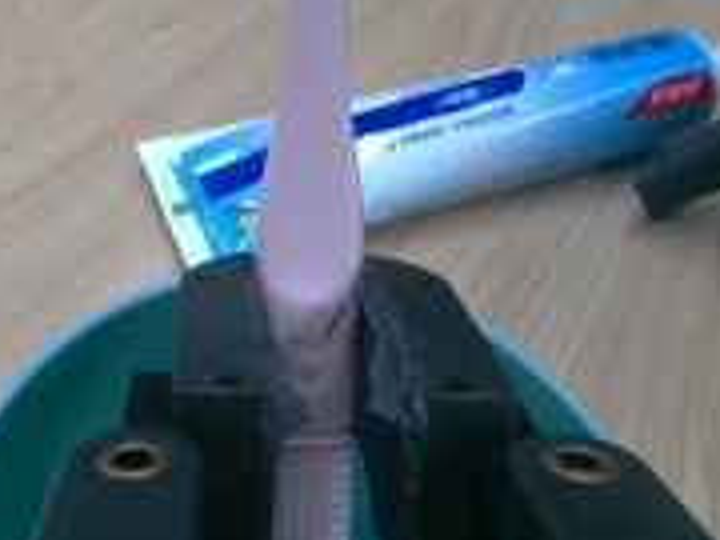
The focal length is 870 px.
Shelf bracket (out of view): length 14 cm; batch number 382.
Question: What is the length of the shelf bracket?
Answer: The shelf bracket is 14 cm long.

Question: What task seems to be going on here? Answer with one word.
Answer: Tidying

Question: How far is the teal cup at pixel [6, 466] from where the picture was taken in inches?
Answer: 4.0 inches

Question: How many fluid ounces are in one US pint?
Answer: One US pint is 16 US fluid ounces.

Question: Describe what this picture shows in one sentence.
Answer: A black gripper holds a pink toothbrush-like item above a round teal container, with a blue and white toothpaste tube lying on a wood-grain surface behind it.

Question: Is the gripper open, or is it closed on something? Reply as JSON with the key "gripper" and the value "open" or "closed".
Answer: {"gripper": "closed"}

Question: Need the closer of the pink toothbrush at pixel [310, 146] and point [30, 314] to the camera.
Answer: the pink toothbrush at pixel [310, 146]

